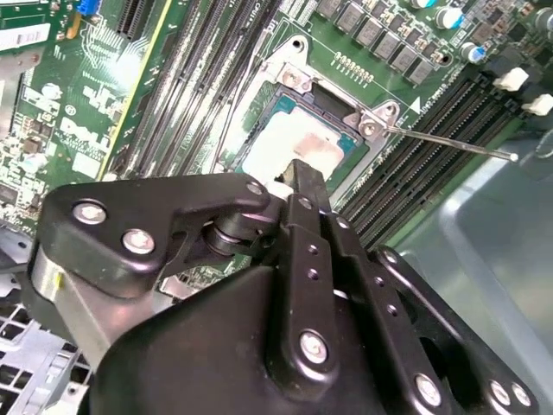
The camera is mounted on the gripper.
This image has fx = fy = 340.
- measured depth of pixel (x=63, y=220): 6.7 cm
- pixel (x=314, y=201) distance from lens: 14.1 cm
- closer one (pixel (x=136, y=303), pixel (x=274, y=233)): pixel (x=136, y=303)
